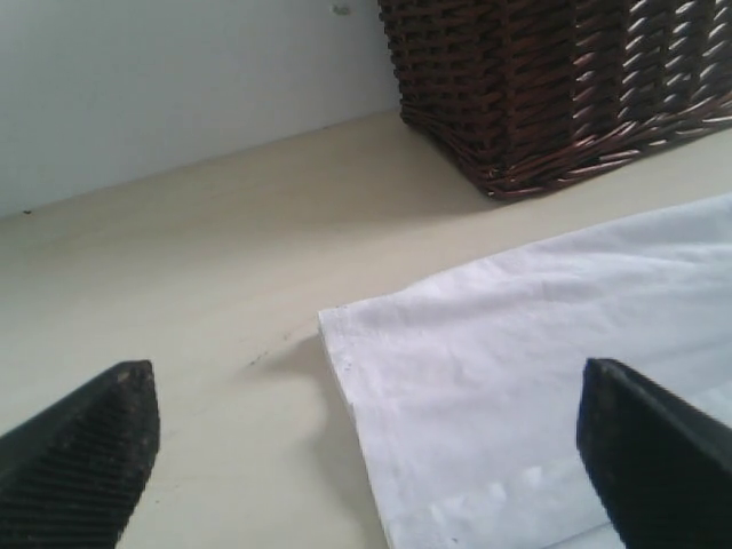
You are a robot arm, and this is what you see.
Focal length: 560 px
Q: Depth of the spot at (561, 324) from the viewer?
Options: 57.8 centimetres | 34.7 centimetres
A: 34.7 centimetres
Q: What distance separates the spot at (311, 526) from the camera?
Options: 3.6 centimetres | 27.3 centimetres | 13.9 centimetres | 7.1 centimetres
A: 27.3 centimetres
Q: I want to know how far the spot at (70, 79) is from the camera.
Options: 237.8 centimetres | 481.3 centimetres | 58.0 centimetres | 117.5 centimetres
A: 58.0 centimetres
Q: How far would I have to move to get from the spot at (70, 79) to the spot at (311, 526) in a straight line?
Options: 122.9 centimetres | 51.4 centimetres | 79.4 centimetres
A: 51.4 centimetres
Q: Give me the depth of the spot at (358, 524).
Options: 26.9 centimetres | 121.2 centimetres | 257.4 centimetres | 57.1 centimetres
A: 26.9 centimetres
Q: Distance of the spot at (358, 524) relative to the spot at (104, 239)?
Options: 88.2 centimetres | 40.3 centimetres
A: 40.3 centimetres
